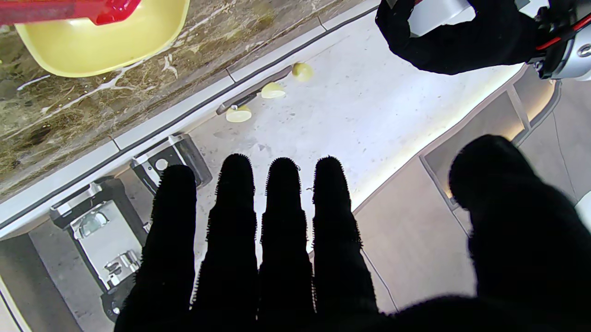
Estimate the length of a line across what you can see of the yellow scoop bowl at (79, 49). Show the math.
Physical span ≈ 9.1 cm
Edge pixels: (31, 54), (183, 25)
Apparent span = √((183 − 31)² + (54 − 25)²) = 155 px
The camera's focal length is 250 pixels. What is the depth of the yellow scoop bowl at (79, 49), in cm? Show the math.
Distance = focal length × physical span ÷ apparent span = 250 × 9.1 ÷ 155 = 14.7 cm
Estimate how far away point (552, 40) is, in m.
0.229
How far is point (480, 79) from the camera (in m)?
0.618
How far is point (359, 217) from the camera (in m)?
0.505
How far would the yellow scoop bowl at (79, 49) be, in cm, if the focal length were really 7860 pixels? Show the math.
Distance = focal length × physical span ÷ apparent span = 7860 × 9.1 ÷ 155 = 461.5 cm
